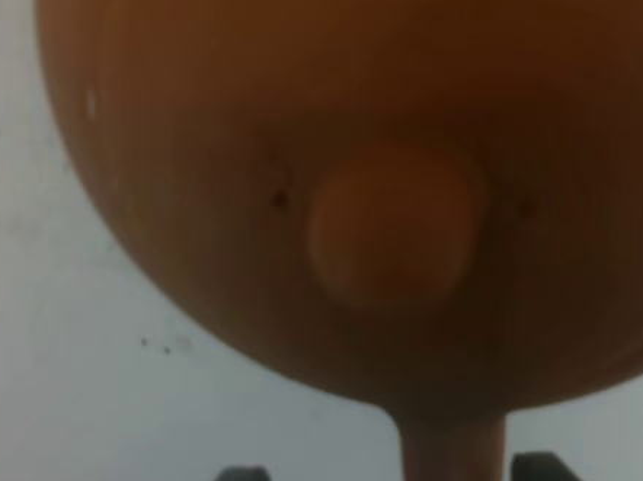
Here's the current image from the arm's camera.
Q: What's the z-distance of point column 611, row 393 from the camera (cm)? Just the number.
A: 16.8
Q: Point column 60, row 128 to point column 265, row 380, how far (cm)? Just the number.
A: 6.7
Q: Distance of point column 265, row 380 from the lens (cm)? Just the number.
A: 19.2
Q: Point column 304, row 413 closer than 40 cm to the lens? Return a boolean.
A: True
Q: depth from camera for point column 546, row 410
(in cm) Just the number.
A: 17.6
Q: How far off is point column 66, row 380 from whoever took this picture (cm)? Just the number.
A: 21.0
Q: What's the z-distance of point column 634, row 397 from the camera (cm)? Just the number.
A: 16.7
